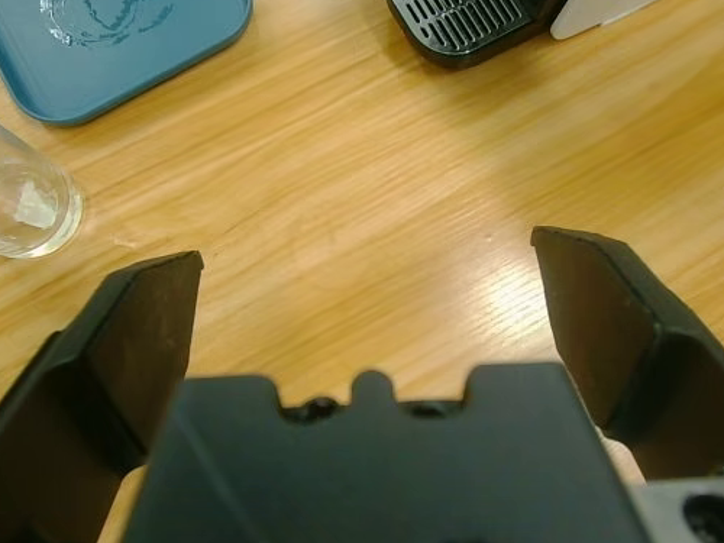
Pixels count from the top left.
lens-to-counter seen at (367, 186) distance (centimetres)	28.8
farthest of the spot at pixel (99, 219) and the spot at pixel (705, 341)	spot at pixel (99, 219)
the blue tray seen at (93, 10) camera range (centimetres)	29.5
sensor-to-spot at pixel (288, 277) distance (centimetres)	27.7
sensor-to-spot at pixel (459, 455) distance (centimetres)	4.7
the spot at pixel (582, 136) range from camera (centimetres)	30.0
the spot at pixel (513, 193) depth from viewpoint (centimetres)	29.2
